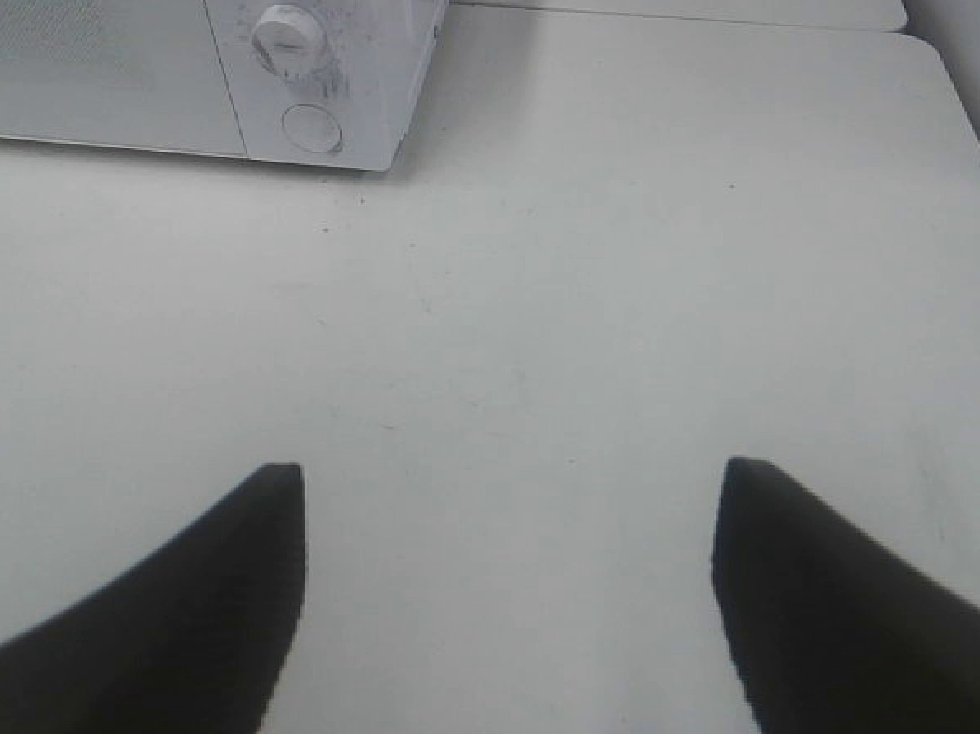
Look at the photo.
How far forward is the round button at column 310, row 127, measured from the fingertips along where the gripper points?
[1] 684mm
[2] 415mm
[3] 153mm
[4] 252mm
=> [2]
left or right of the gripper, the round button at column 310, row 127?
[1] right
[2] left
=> [2]
